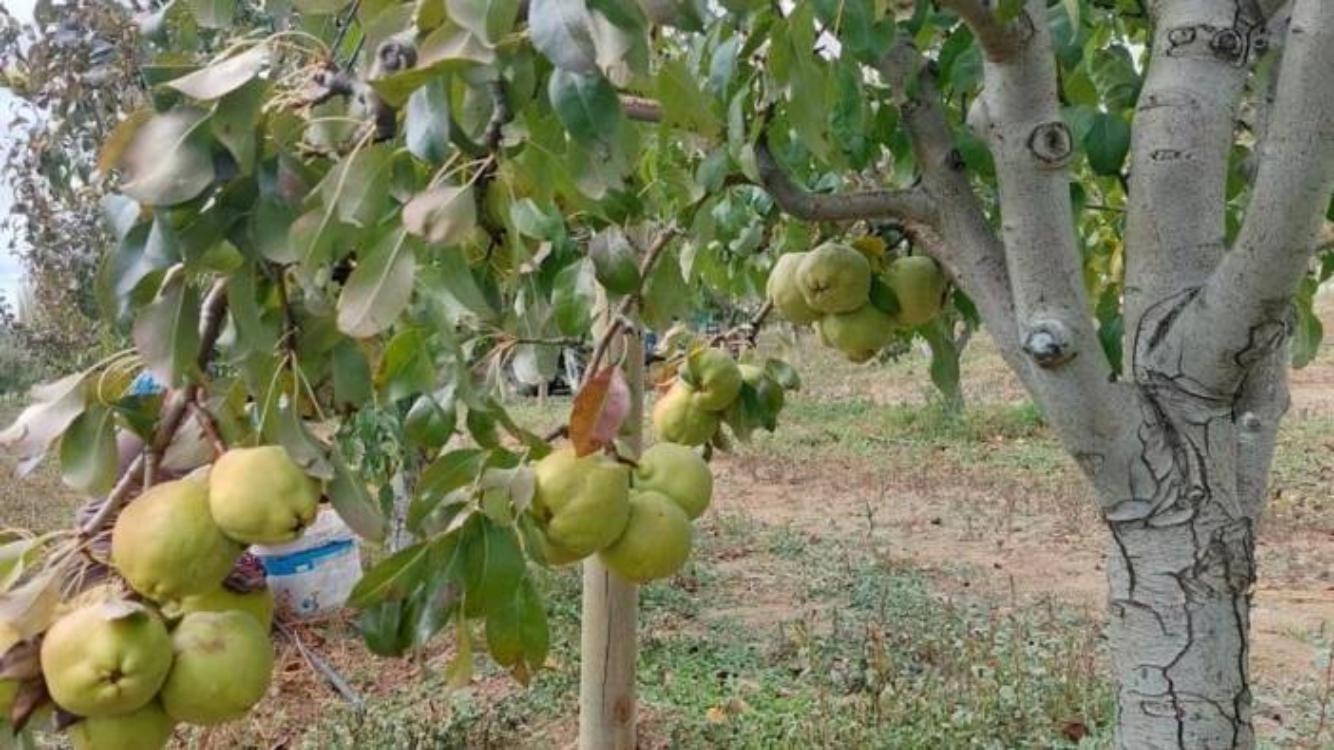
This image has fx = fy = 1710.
* **the cluster of quince fruit at (620, 509) overall length (m):** 0.16
* **the white plastic bucket width, estimated (m):** 0.28
* **nearer of the cluster of quince fruit at (620, 509) and the white plastic bucket:** cluster of quince fruit
